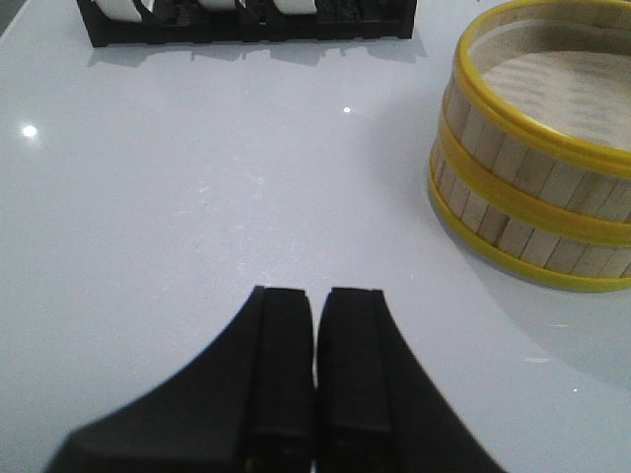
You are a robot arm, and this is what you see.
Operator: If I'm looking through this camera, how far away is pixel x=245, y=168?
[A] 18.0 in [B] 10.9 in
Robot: A
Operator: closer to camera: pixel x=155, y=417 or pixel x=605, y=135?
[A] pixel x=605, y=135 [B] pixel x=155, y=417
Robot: B
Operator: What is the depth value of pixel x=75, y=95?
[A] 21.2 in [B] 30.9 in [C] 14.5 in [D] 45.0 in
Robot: A
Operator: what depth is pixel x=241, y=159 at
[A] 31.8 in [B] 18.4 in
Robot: B
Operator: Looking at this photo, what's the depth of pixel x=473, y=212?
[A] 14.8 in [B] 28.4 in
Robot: A
